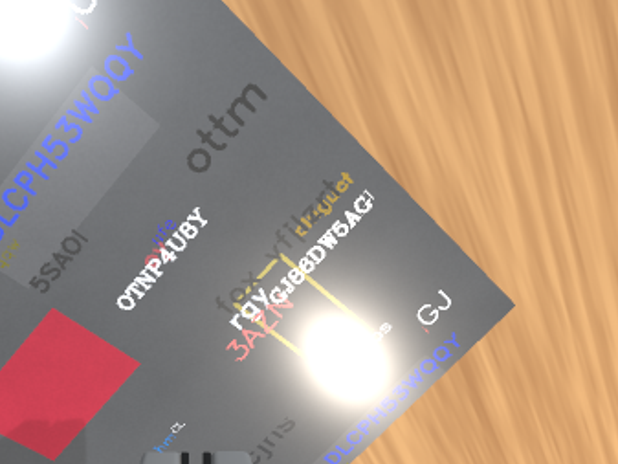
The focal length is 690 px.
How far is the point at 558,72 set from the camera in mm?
191

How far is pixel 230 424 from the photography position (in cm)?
17.7

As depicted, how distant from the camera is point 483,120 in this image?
188 mm

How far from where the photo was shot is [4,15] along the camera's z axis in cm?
12.5

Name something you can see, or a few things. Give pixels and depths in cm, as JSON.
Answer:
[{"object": "book", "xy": [6, 81], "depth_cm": 12.8}]

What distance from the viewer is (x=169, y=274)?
155 millimetres

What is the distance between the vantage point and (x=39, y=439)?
0.157 m
